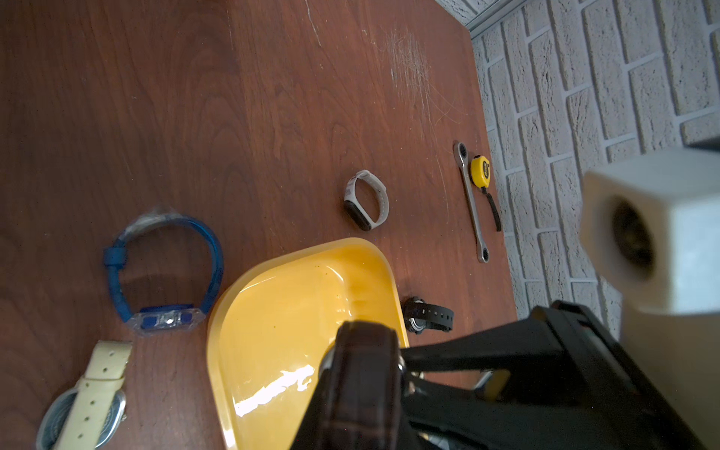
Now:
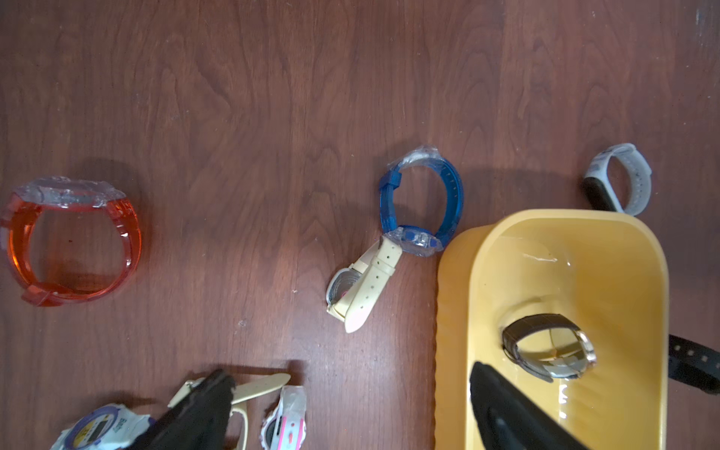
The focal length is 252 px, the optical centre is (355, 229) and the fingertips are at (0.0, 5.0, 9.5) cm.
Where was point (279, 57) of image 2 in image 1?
out of view
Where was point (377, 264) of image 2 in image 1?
[87, 386]
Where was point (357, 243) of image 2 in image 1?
[87, 346]
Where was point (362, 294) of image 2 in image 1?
[72, 434]
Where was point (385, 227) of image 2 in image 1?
[120, 316]
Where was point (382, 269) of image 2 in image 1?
[98, 389]
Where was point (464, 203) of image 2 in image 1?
[225, 256]
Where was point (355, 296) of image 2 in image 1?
[61, 440]
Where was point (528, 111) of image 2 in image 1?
[283, 150]
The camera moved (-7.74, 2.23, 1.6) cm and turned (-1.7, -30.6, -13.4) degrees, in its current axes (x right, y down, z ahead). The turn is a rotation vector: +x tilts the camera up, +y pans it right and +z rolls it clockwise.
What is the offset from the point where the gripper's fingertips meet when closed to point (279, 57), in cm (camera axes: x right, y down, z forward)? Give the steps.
Match in image 1: out of view, so can't triangulate
Estimated depth ≈ 19.8 cm
Right of the camera ≈ -5.9 cm
Down from the camera ≈ -12.7 cm
From the fingertips = (right, down, depth) - fingertips = (-5.9, -12.7, 19.8) - (0.0, 5.0, 9.5) = (-5.9, -17.7, 10.3) cm
Between the fingers? no
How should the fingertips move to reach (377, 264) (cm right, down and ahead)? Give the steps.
Match in image 1: (87, 386)
Lens distortion: small
Without the rotation = (87, 386) rotated by (1.7, 30.6, 13.4) degrees = (266, 298)
Parallax in x = 266 - 377 = -111 px
Pixels from centre = 266 - 355 = -89 px
Depth = (focal length * move right - pixels from centre * move ahead) / parallax = (252 * (-7.74) - (-89) * 1.6) / (-111) = (-1950.48 - (-142.4)) / (-111) = -1808.08 / (-111) = 16.3 cm
Right of the camera ≈ 1.4 cm
Down from the camera ≈ 2.1 cm
From the fingertips = (right, down, depth) - fingertips = (1.4, 2.1, 16.3) - (0.0, 5.0, 9.5) = (1.4, -2.9, 6.8) cm
Between the fingers? no
